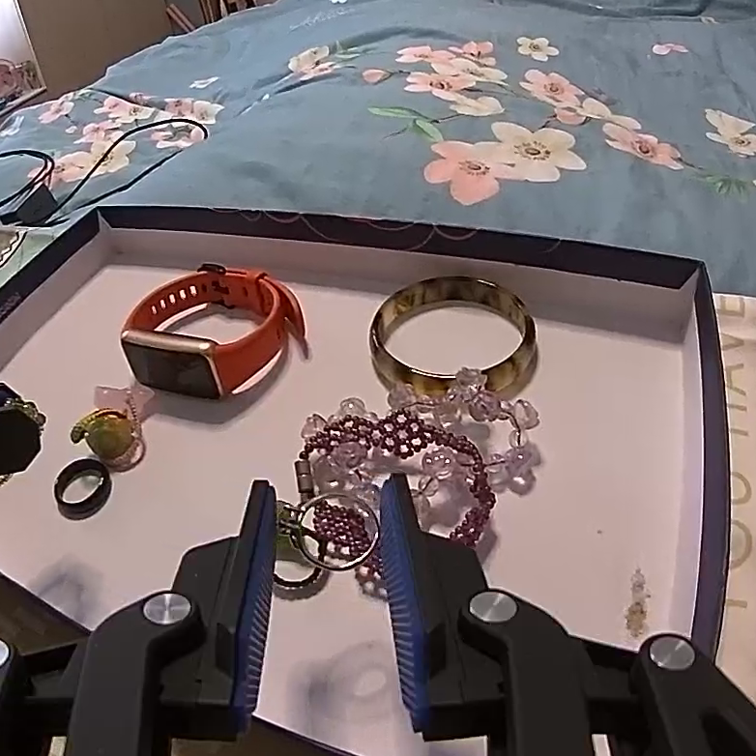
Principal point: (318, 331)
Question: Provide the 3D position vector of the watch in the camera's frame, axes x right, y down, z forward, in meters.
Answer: (-0.058, 0.003, 0.216)

